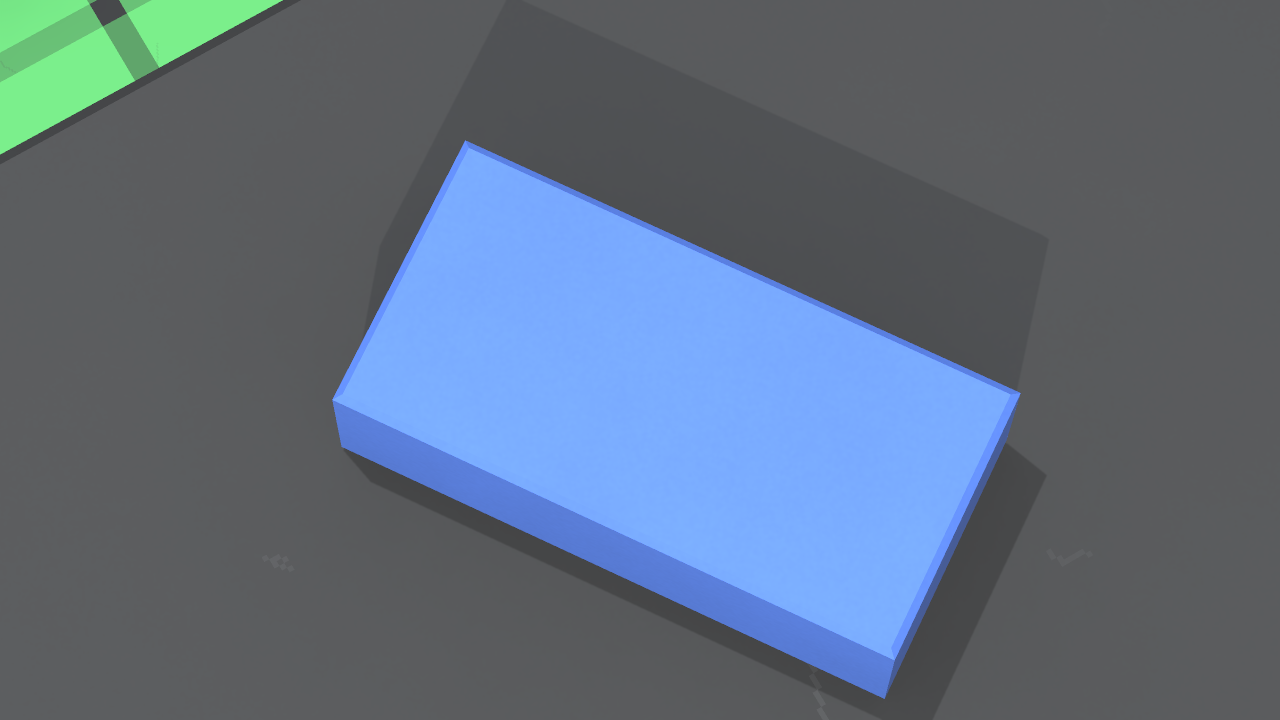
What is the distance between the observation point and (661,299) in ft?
2.092

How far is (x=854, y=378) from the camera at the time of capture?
2.083 ft

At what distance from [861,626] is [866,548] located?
10 mm

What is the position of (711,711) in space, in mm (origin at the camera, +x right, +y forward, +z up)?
(10, 648, -47)

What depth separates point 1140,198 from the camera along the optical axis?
0.669 metres

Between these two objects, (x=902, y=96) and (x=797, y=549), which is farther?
(x=902, y=96)

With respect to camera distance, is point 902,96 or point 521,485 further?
point 902,96

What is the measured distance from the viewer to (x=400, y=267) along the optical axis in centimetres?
64.0

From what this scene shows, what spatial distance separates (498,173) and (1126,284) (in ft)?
0.293

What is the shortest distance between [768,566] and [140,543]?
0.088 m

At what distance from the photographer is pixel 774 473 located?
2.071 ft

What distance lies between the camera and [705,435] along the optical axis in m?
0.633

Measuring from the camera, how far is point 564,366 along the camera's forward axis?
0.635 m

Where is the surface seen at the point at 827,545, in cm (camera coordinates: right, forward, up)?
(2.4, 62.9, -2.4)

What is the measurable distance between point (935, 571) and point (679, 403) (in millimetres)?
40

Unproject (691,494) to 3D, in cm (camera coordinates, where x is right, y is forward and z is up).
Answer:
(0.7, 63.0, -1.7)

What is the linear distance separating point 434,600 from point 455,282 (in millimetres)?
45

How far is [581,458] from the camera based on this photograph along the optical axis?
2.072 feet

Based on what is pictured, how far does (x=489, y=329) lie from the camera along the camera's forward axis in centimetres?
63.6

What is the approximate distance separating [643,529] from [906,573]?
0.113ft
